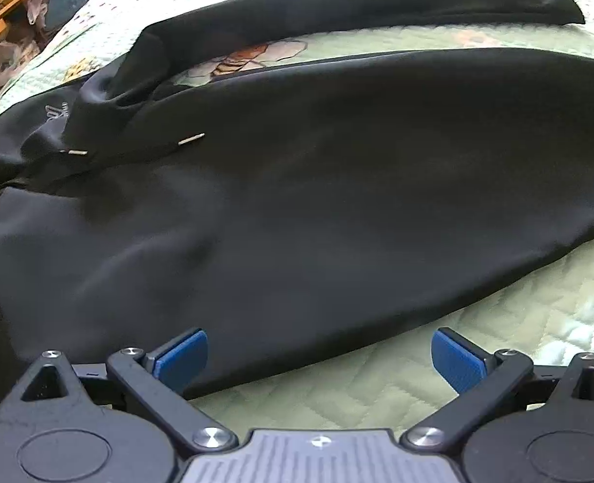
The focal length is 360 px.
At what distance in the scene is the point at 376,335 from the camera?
17.5 cm

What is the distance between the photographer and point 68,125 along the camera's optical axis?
313mm

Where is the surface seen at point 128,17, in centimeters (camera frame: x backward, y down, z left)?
(-63.0, -48.9, 37.8)

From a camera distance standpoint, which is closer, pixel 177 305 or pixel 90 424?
pixel 90 424

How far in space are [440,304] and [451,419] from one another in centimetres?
11.7

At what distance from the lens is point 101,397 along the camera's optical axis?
87mm

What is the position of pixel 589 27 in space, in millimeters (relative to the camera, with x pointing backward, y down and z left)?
(-311, -300, -396)

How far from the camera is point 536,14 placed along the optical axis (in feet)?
1.07

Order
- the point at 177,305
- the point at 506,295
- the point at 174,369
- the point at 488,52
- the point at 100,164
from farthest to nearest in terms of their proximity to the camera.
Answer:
1. the point at 100,164
2. the point at 488,52
3. the point at 177,305
4. the point at 506,295
5. the point at 174,369

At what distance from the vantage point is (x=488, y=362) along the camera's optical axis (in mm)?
94

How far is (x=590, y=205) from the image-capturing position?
180 mm

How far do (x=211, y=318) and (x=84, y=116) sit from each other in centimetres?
25.7

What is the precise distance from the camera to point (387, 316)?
178mm

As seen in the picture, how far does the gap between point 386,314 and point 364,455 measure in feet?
0.41

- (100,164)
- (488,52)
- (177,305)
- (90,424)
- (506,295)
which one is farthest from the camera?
(100,164)

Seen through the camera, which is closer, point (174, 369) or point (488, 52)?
point (174, 369)

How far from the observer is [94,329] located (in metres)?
0.20

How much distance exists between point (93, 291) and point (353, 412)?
18.2cm

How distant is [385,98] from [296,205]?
0.361 ft

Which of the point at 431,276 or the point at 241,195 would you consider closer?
the point at 431,276

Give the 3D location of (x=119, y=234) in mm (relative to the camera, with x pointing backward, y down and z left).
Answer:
(-244, -5, 130)

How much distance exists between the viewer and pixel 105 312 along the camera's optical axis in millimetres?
207

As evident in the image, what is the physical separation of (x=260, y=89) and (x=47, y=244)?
0.22m
